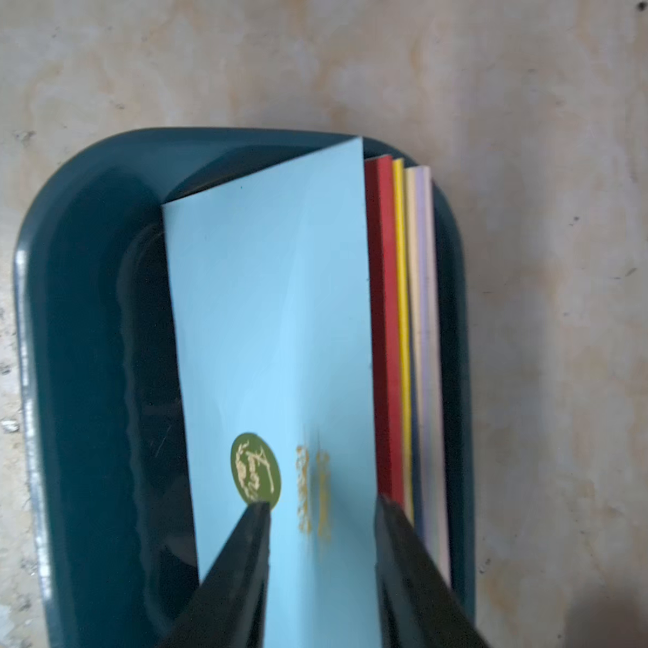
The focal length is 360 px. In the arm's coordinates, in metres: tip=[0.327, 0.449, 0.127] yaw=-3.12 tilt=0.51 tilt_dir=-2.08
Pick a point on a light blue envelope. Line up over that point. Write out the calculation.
Light blue envelope: pixel (270, 336)
Going straight down, the gripper lands at: (297, 491)
Error right in the image: about -0.006 m
Error up in the image: about 0.044 m
Image right, in the arm's axes = (cos(yaw), sin(yaw)) = (cos(-3.12), sin(-3.12)) = (-1.000, -0.022)
Image up, in the arm's axes = (-sin(yaw), cos(yaw)) = (0.022, -1.000)
Move = error right * image right + error up * image up = -0.006 * (-1.000, -0.022) + 0.044 * (0.022, -1.000) = (0.007, -0.044) m
Target = tip + move = (0.327, 0.449) + (0.007, -0.044) = (0.334, 0.405) m
Distance to move = sqrt(0.007^2 + (-0.044)^2) = 0.045 m
Lined up to begin with (within 0.02 m)? 0.045 >= 0.02, so no
